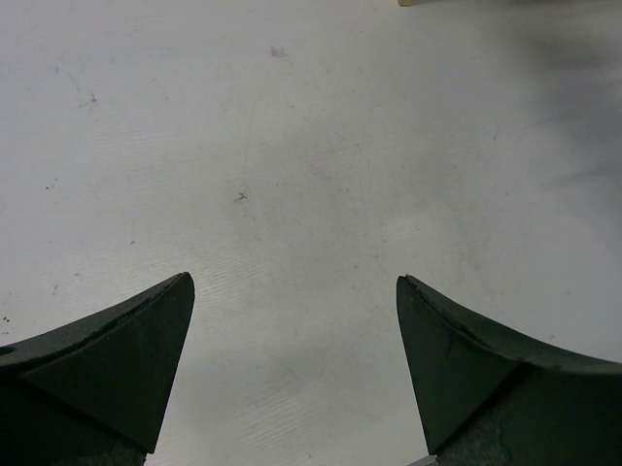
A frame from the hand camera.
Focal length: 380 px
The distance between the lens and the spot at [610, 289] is 446 mm.
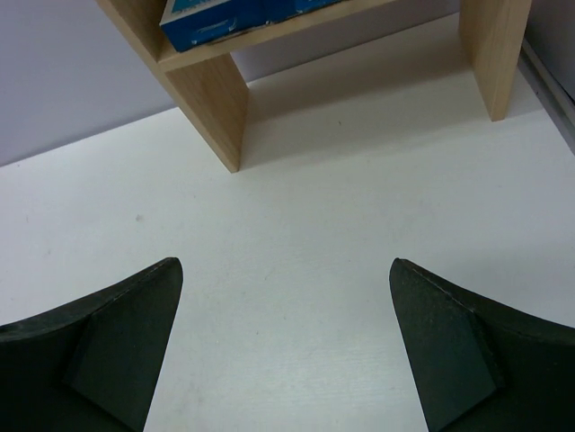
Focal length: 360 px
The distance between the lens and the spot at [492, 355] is 73 mm.
